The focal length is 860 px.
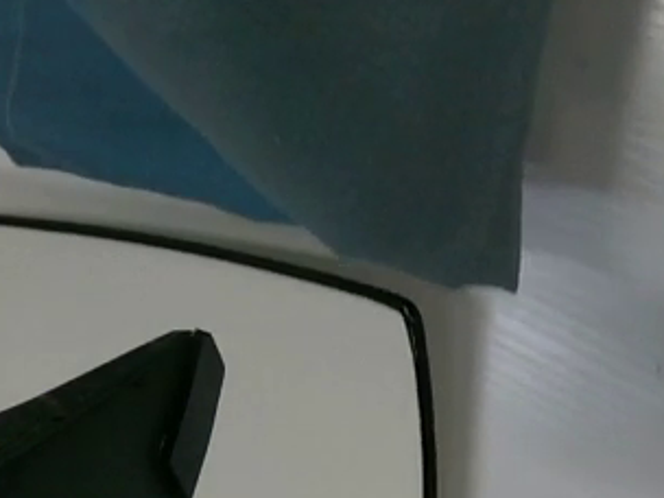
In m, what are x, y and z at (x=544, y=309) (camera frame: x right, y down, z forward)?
(0.060, 0.017, 0.238)

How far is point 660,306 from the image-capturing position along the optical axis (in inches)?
8.64

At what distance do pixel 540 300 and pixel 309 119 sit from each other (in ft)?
0.342

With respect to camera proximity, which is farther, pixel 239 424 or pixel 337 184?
pixel 239 424

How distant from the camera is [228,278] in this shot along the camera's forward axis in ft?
0.961

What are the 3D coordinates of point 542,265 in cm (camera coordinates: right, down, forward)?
(5.9, 0.5, 23.5)

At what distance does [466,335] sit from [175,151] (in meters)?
0.106

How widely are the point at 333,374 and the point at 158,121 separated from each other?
0.096 metres

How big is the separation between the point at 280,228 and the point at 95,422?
165mm

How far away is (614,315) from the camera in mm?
227

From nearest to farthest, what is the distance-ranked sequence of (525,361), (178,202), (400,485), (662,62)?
(662,62) → (525,361) → (400,485) → (178,202)

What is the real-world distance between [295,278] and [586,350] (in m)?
0.093

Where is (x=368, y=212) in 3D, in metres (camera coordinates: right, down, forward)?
(0.008, -0.007, 0.176)

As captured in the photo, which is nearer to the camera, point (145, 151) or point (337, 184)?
point (337, 184)

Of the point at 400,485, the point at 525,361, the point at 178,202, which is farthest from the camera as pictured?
the point at 178,202

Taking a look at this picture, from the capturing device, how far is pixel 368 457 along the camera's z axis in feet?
0.920

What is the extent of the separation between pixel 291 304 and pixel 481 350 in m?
0.065

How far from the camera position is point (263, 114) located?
163mm

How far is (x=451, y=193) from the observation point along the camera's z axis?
0.181 metres

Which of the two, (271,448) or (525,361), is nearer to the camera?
(525,361)

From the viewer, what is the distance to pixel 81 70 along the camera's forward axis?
0.296 metres

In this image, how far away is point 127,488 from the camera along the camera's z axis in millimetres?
127

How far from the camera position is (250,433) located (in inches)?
11.94
